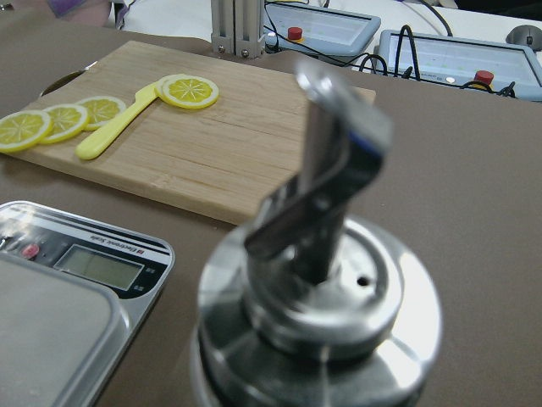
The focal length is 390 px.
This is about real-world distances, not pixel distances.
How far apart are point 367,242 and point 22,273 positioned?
0.221 metres

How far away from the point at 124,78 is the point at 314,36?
0.458 m

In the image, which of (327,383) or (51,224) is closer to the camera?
(327,383)

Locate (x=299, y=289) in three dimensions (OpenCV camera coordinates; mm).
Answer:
(5, 17, 74)

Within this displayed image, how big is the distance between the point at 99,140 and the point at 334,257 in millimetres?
323

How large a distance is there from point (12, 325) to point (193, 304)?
10.0cm

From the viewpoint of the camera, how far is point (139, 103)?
39.2cm

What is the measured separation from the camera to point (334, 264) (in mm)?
76

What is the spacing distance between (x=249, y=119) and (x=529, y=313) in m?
0.283

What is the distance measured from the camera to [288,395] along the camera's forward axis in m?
0.067

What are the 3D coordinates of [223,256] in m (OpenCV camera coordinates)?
(-0.011, 0.012, 0.089)

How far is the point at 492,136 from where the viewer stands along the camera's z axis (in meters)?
0.418

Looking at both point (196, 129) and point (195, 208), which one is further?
point (196, 129)

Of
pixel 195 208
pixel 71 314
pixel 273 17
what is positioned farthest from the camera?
pixel 273 17

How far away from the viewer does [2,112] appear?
16.18 inches

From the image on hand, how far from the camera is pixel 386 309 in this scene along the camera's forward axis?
72mm

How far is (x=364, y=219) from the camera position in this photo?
12.70 inches

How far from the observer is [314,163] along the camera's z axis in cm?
6.0

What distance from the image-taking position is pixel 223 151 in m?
0.353

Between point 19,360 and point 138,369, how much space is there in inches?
2.44

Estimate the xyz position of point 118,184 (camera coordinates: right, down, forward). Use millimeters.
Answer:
(-128, -15, 328)

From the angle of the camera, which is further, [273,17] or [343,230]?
[273,17]

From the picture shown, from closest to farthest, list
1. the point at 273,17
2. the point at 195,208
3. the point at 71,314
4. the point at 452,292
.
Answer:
the point at 71,314 → the point at 452,292 → the point at 195,208 → the point at 273,17
